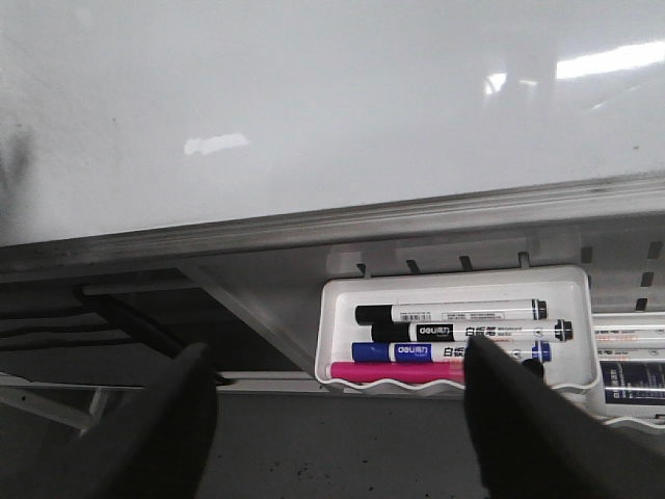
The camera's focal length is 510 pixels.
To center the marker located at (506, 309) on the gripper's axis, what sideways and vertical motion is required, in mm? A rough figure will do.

right by 127 mm / down by 109 mm

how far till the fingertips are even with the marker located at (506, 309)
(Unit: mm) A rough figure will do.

around 232 mm

